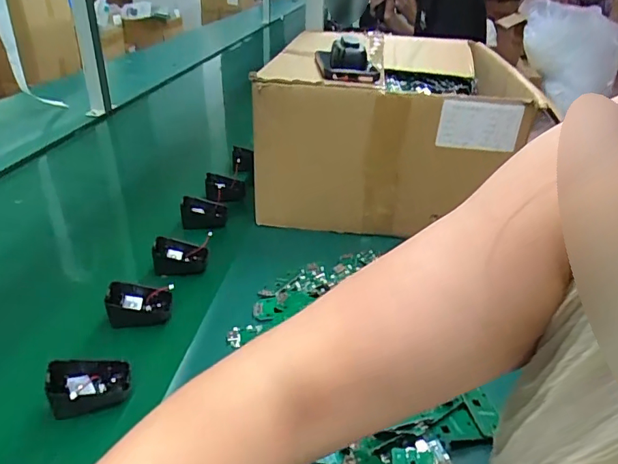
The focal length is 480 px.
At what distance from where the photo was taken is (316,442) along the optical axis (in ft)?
0.817

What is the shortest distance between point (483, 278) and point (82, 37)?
104.8 cm

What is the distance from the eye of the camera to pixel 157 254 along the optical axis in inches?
23.92

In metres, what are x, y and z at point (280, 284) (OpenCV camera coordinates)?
(-0.036, 0.064, 0.588)

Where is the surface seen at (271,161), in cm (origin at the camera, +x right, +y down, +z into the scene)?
(-5.3, -9.8, 66.7)

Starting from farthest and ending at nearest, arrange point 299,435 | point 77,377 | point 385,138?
1. point 385,138
2. point 77,377
3. point 299,435

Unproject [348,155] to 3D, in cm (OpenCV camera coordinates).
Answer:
(5.7, -11.1, 69.6)

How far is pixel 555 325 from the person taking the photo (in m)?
0.223

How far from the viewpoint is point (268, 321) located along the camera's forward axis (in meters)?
0.533

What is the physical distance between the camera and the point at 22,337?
75.4 centimetres

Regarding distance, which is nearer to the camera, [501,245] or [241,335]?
[501,245]

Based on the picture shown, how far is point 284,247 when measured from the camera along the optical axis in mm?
696

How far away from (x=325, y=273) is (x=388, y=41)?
0.605 m

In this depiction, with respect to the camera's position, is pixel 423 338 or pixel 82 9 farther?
pixel 82 9

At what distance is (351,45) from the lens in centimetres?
73.3

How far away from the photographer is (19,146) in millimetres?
1237

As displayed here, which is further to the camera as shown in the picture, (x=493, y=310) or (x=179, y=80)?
(x=179, y=80)

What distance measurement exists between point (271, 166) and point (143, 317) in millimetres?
270

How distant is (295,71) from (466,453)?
689mm

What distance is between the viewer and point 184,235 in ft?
2.396

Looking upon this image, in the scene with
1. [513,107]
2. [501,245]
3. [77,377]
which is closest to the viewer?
[501,245]

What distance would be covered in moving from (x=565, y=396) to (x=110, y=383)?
390 mm

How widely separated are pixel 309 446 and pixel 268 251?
0.449 m
